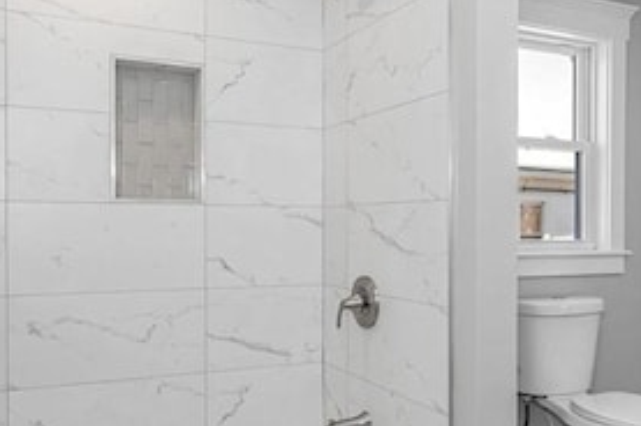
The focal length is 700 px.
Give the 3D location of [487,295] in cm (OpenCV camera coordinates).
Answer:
(44, 22, 182)

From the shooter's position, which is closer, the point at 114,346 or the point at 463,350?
the point at 463,350

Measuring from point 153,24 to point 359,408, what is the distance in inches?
58.6

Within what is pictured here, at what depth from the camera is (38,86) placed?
2.27m

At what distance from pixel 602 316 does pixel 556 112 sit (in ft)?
3.28

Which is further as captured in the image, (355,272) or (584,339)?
(584,339)

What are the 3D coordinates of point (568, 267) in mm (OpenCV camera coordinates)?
(1142, 251, 3149)

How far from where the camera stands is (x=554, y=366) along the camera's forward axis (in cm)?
282

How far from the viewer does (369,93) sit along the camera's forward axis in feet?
7.65

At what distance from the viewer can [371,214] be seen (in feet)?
7.59

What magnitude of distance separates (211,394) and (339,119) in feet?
3.54

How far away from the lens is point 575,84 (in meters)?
3.38

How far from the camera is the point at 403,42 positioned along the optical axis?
2.14 m

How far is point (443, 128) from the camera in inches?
76.5

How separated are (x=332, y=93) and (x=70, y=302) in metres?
1.16

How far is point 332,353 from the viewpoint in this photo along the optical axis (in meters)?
2.59

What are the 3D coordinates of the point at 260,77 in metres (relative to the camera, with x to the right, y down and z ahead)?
(-0.21, -0.49, 2.57)

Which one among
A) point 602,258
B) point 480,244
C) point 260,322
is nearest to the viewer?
point 480,244

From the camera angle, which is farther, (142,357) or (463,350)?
(142,357)

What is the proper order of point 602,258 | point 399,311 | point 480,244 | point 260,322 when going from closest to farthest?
point 480,244
point 399,311
point 260,322
point 602,258

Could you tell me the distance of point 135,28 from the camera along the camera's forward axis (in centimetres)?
239

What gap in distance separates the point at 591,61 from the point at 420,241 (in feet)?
6.08

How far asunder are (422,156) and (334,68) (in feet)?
2.27
